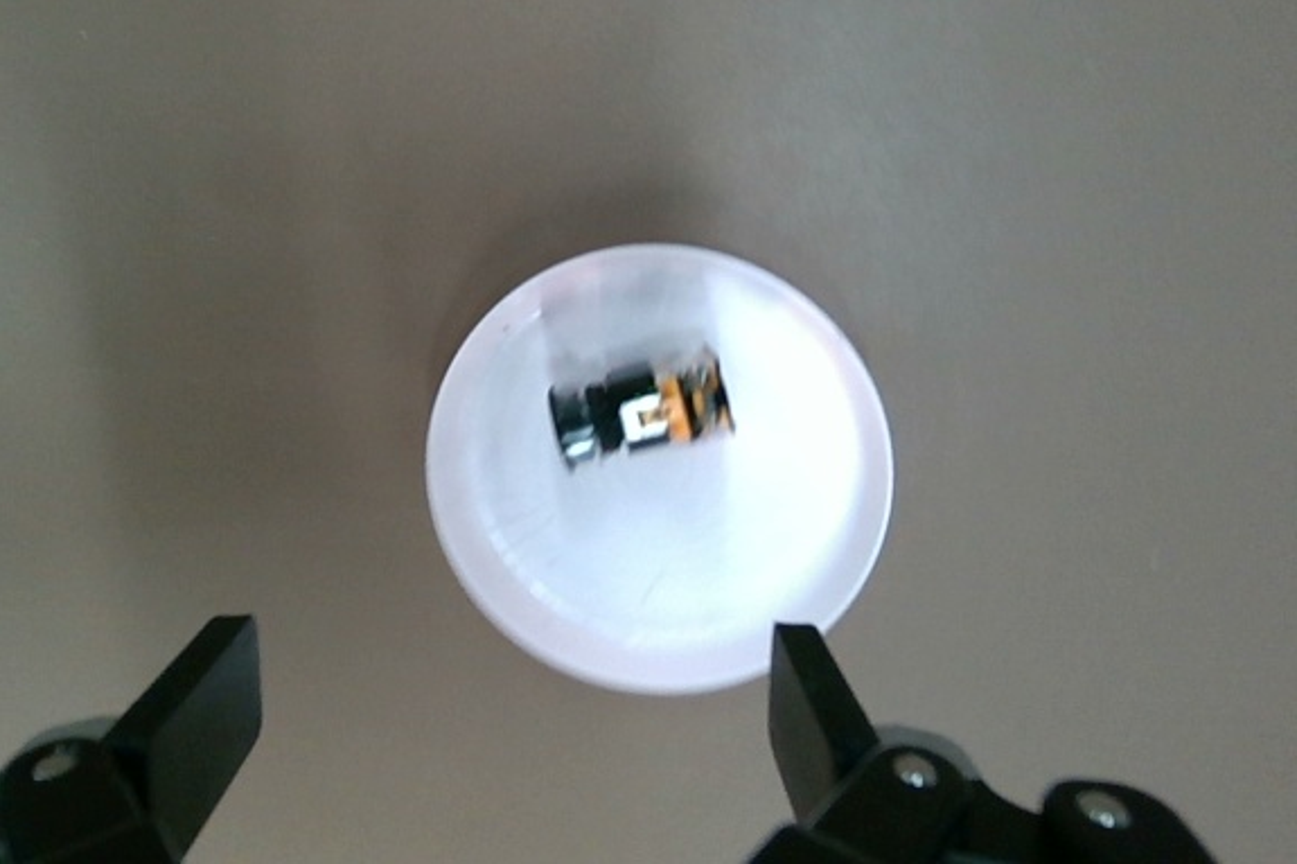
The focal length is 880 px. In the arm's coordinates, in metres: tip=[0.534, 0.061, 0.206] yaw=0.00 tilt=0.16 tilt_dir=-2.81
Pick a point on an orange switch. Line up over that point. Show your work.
Orange switch: pixel (639, 411)
Going straight down, the gripper lands at: (613, 415)
Gap right in the image ≈ 0.010 m
Gap up in the image ≈ 0.001 m
Image right, in the arm's axes = (cos(yaw), sin(yaw)) = (cos(0.00), sin(0.00)) = (1.000, 0.000)
Image up, in the arm's axes = (-sin(yaw), cos(yaw)) = (0.000, 1.000)
Move = gap right × image right + gap up × image up = 0.010 × (1.000, 0.000) + 0.001 × (0.000, 1.000) = (0.010, 0.001) m
Target = tip + move = (0.534, 0.061) + (0.010, 0.001) = (0.544, 0.062) m
Distance to move = √(0.010² + 0.001²) = 0.010 m
Lined up before the move (within 0.02 m)? 0.010 < 0.02, so yes
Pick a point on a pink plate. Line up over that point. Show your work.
Pink plate: pixel (531, 549)
Going straight down, the gripper lands at: (613, 415)
Gap right in the image ≈ -0.038 m
Gap up in the image ≈ -0.069 m
Image right, in the arm's axes = (cos(yaw), sin(yaw)) = (cos(0.00), sin(0.00)) = (1.000, 0.000)
Image up, in the arm's axes = (-sin(yaw), cos(yaw)) = (0.000, 1.000)
Move = gap right × image right + gap up × image up = -0.038 × (1.000, 0.000) + (-0.069) × (0.000, 1.000) = (-0.038, -0.069) m
Target = tip + move = (0.534, 0.061) + (-0.038, -0.069) = (0.496, -0.008) m
Distance to move = √((-0.038)² + (-0.069)²) = 0.079 m
Lined up before the move (within 0.02 m)? 0.079 ≥ 0.02, so no
